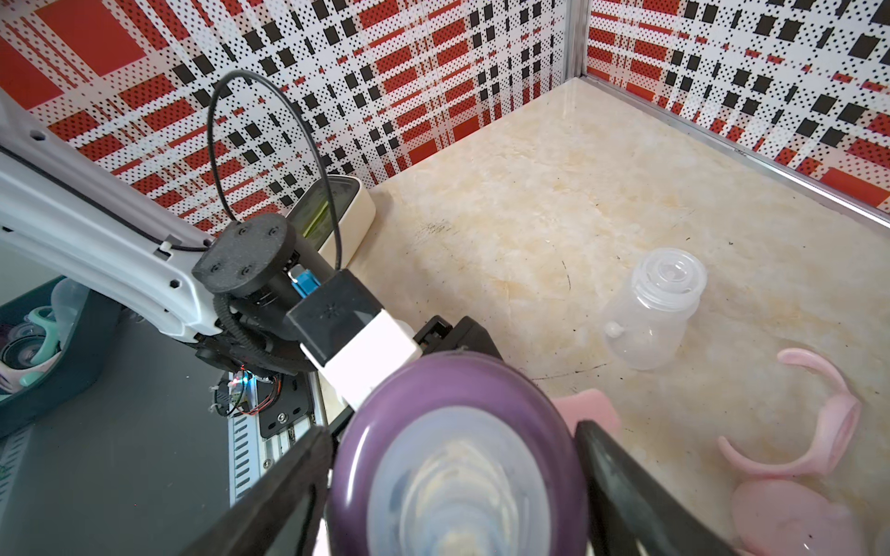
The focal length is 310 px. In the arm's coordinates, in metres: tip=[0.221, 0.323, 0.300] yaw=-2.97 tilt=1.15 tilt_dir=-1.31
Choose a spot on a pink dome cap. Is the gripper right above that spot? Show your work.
Pink dome cap: at (789, 520)
Spot straight below the gripper: (450, 451)
Offset right in the image: about 0.221 m
Offset up in the image: about -0.005 m
Image right, in the arm's axes = (cos(yaw), sin(yaw)) = (cos(-2.97), sin(-2.97)) = (-0.985, -0.171)
Image up, in the arm's axes = (-sin(yaw), cos(yaw)) = (0.171, -0.985)
Move = offset right * image right + offset up * image up = 0.221 * (-0.985, -0.171) + (-0.005) * (0.171, -0.985) = (-0.219, -0.033) m
Target = tip + move = (0.221, 0.323) + (-0.219, -0.033) = (0.002, 0.290) m
Length of the move = sqrt((-0.219)^2 + (-0.033)^2) = 0.221 m
Lined up (within 0.02 m)? 0.221 >= 0.02, so no
